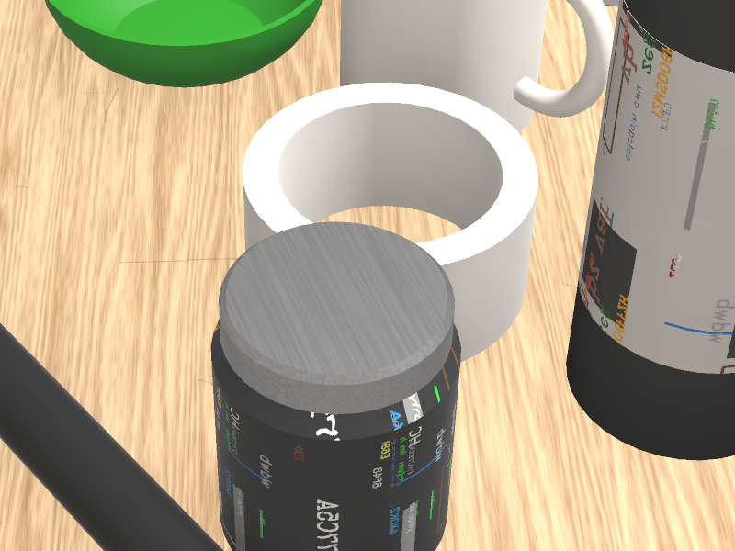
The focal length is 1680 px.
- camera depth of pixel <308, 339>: 440 mm
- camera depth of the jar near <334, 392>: 432 mm
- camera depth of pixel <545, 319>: 584 mm
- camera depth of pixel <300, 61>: 694 mm
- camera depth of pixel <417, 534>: 483 mm
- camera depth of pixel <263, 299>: 450 mm
